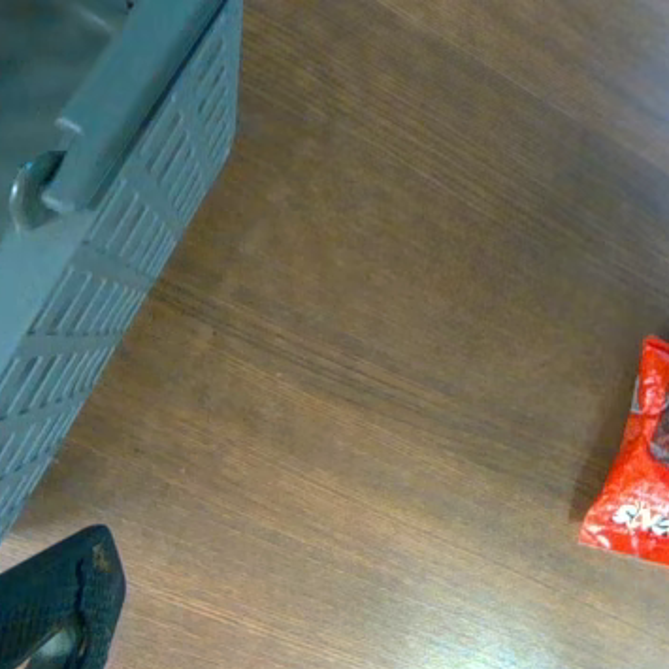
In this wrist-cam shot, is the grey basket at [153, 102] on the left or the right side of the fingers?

left

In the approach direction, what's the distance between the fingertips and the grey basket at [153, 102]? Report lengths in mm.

101

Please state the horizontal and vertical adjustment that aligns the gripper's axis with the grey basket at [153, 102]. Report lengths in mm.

left: 71, up: 58

